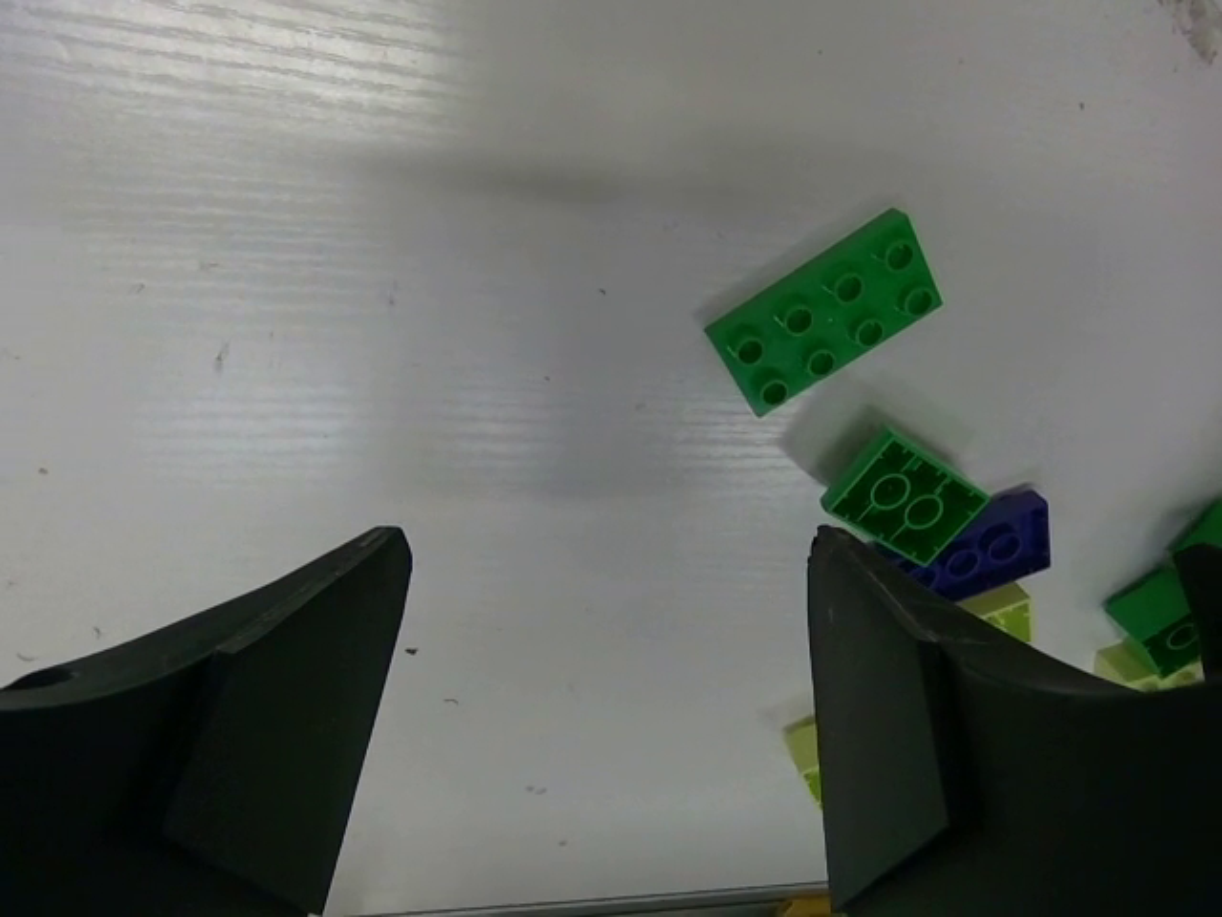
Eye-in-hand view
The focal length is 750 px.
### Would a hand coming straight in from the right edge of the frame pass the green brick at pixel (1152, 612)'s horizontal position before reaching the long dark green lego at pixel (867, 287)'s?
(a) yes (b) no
(a) yes

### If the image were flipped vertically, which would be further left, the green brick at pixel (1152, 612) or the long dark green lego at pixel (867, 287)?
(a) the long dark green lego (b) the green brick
(a) the long dark green lego

